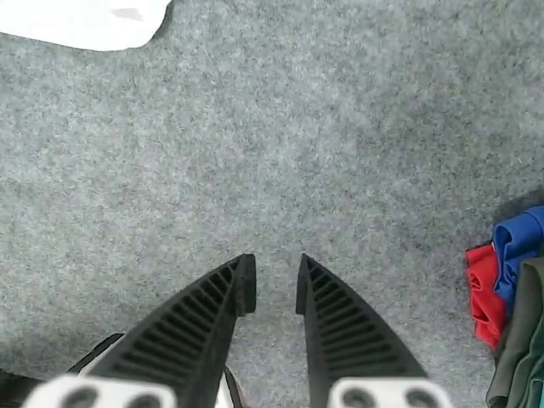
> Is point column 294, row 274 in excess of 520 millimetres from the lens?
No
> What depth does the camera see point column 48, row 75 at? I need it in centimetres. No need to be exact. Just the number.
21
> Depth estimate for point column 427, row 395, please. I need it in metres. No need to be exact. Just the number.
0.08
